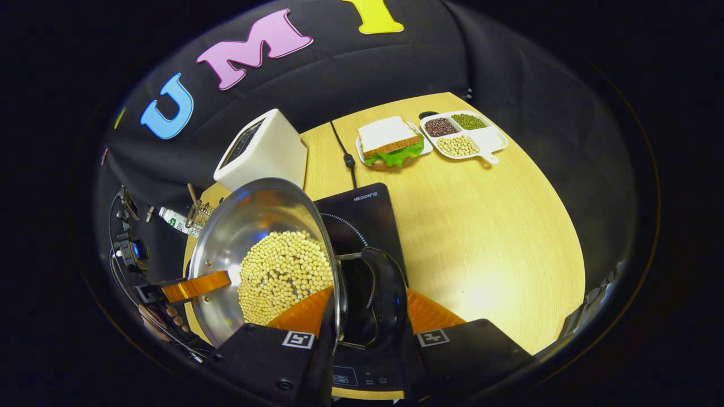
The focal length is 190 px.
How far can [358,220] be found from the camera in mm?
234

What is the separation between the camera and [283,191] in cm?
17.8

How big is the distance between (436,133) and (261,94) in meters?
0.565

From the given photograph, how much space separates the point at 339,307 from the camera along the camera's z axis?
9.1 cm

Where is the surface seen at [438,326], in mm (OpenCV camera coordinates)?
(40, 71, 70)

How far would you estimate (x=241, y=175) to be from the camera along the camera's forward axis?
255 millimetres

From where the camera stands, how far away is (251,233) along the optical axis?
22.2cm

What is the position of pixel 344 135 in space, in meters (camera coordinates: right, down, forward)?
(-0.046, -0.210, 0.429)

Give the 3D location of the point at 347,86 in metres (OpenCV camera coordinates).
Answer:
(-0.054, -0.469, 0.487)

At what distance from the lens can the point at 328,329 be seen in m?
0.075

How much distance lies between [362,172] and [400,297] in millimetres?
280

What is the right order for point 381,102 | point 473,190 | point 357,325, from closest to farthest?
1. point 357,325
2. point 473,190
3. point 381,102

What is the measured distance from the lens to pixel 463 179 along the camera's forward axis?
262mm

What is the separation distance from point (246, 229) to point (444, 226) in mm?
283

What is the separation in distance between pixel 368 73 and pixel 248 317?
0.764 m

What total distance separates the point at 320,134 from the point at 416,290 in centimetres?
48.7

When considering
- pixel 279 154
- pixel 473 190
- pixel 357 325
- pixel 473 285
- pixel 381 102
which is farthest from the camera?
pixel 381 102

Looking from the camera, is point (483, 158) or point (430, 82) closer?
point (483, 158)

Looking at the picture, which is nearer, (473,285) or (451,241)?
(473,285)

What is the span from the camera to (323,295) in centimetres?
11.4

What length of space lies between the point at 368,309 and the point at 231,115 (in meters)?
0.746

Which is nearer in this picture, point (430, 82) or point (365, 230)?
point (365, 230)

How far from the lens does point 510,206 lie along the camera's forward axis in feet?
0.694
